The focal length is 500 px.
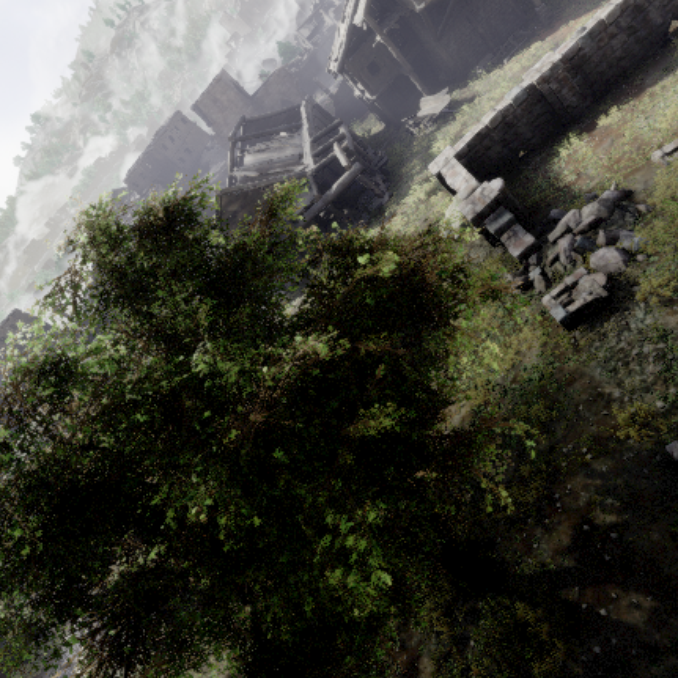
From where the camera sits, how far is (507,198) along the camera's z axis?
1679cm

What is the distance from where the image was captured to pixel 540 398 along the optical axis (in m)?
12.4

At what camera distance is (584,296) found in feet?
41.7

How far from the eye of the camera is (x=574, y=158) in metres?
18.0

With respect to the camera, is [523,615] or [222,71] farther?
[222,71]

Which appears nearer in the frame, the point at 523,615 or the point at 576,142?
the point at 523,615

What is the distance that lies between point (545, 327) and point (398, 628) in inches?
324

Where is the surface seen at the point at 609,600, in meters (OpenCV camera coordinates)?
(4.44, 4.26, 8.69)

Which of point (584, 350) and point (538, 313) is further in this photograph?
point (538, 313)

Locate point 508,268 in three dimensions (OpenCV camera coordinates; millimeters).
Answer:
(5531, -2379, 16457)

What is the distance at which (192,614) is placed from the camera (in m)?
5.67

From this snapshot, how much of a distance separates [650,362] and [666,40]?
1481cm

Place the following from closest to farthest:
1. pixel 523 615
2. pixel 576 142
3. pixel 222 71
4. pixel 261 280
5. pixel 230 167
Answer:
1. pixel 261 280
2. pixel 523 615
3. pixel 576 142
4. pixel 230 167
5. pixel 222 71

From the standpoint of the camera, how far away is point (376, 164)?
97.8 feet

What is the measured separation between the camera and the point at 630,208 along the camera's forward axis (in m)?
14.3

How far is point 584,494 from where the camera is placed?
10.1 metres

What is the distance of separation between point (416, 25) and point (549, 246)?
935 inches

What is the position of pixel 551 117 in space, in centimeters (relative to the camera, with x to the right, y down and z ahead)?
(847, -894, 1978)

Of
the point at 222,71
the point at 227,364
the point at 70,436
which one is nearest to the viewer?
the point at 227,364

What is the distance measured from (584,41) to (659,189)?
8357mm

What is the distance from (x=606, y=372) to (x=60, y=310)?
35.9 feet

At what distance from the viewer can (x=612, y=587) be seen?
8767 mm

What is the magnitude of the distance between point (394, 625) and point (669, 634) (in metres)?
5.47
